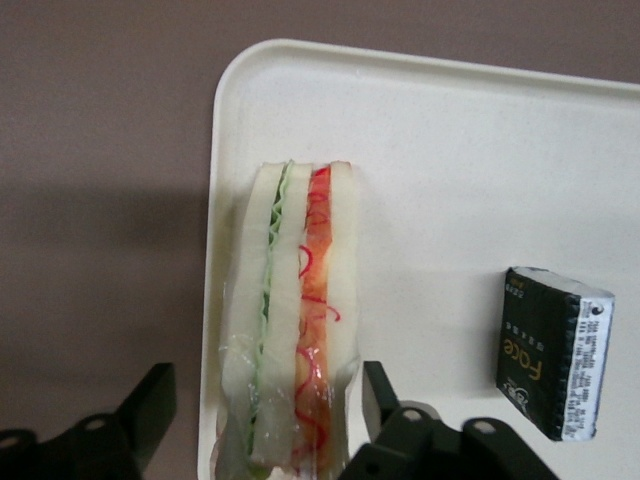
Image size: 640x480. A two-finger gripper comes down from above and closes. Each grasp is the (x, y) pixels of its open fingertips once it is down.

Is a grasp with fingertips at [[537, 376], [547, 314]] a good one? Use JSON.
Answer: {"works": false, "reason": "too_narrow"}

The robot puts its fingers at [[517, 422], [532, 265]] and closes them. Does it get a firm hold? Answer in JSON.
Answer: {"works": true}

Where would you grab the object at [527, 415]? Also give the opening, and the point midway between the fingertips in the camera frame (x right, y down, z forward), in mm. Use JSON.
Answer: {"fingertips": [[526, 423], [559, 264]], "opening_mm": 89, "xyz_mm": [117, 54, 205]}

